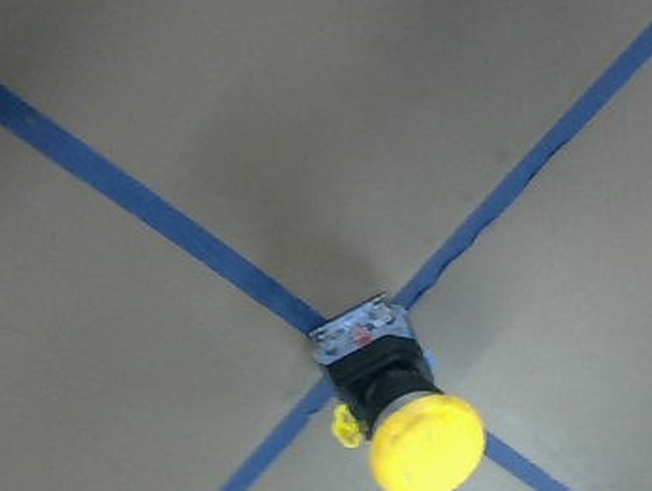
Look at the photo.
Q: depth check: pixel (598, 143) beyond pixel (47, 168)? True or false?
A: true
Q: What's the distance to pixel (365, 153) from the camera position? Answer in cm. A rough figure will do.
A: 30 cm
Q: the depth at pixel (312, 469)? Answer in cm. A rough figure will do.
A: 35 cm
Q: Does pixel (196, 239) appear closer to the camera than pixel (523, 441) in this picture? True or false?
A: true
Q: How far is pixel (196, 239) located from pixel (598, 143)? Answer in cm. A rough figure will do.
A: 15 cm
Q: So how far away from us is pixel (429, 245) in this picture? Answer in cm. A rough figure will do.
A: 33 cm
